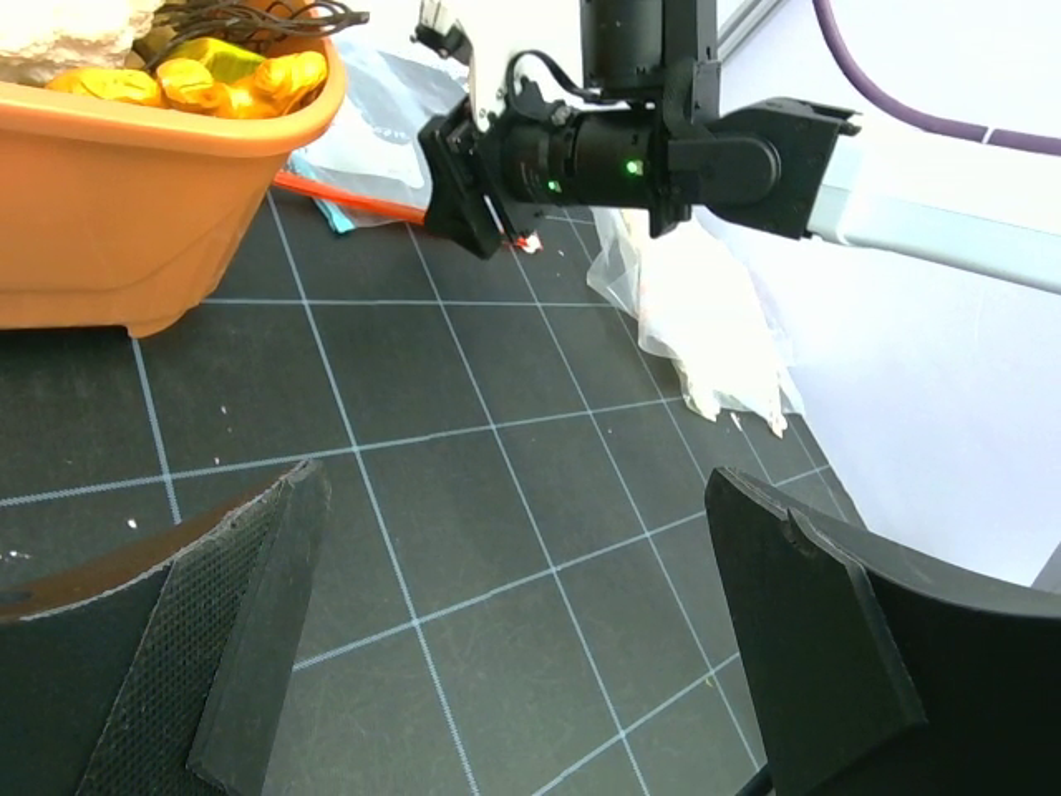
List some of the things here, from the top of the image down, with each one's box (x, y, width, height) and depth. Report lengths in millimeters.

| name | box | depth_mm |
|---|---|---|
| gold foil package | [46, 38, 281, 81] | 238 |
| orange plastic bin | [0, 40, 345, 297] | 250 |
| orange stick | [274, 171, 150, 55] | 456 |
| white plastic bag | [587, 209, 215, 227] | 698 |

